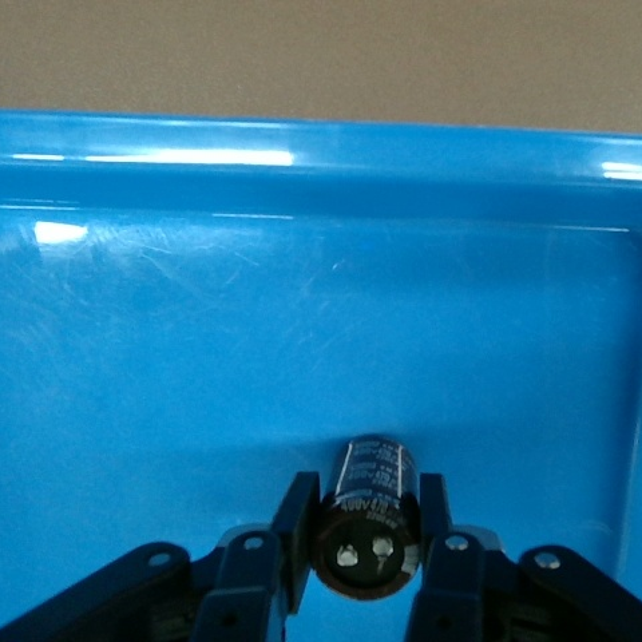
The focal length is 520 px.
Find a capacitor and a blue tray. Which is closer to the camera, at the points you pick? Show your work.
Capacitor: pixel (364, 555), depth: about 13.6 cm
Blue tray: pixel (210, 300), depth: about 16.9 cm
Compare the depths: 13.6 < 16.9
Closer to the camera: capacitor
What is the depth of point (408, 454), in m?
0.179
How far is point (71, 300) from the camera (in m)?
0.168
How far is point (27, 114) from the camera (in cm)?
12.9
